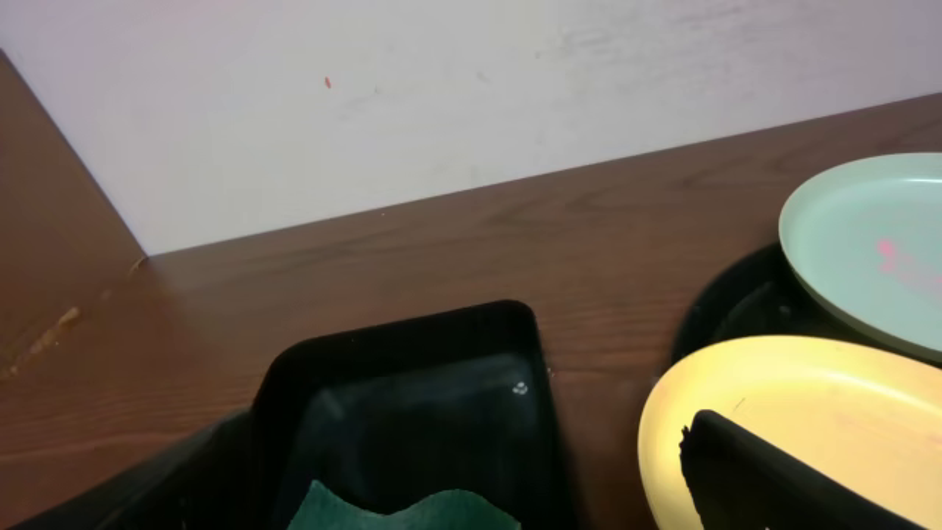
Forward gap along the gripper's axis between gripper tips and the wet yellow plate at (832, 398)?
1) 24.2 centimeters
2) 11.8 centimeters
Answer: 2
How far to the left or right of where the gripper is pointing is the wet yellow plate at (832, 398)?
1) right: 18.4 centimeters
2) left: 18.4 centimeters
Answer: 1
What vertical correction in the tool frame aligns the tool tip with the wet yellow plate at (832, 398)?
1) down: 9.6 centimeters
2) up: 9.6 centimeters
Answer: 1
